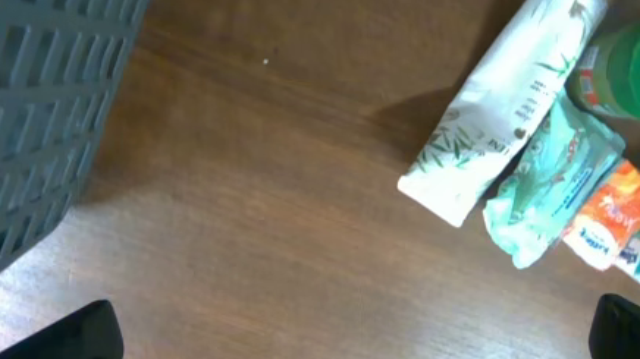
1. Is the packet at pixel 574,148 more or less of a hazard to an arm working on the right side of the view than to one on the left?
more
2. If this picture were projected onto a translucent screen, which side would the packet at pixel 574,148 be on for someone watching from behind it: left or right?
left
